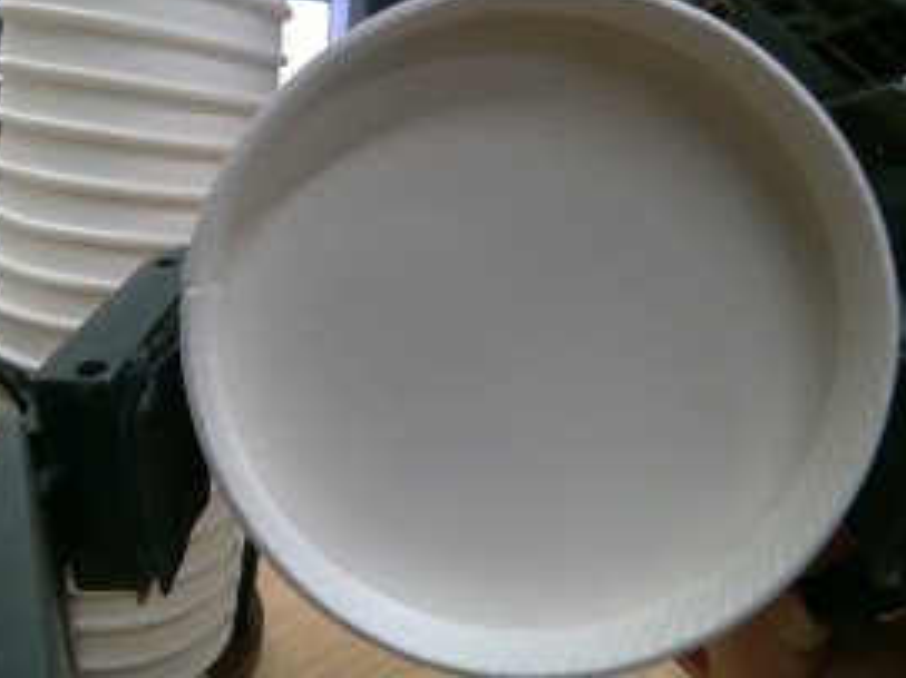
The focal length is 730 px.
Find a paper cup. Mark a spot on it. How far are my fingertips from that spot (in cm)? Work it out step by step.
Where the fingertips would meet: pixel (478, 325), depth: about 11.4 cm
Paper cup: pixel (539, 305), depth: about 8.6 cm
Forward = object depth - fingertip depth = 8.6 - 11.4 = -2.8 cm
Right of the fingertips: about 0.5 cm
Down from the fingertips: about -0.4 cm
Straight-line distance = sqrt(forward^2 + right^2 + down^2) = sqrt((-2.8)^2 + 0.5^2 + (-0.4)^2) = 2.9 cm
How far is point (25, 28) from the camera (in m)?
0.196
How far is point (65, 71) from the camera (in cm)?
19.1
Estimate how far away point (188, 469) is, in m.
0.088
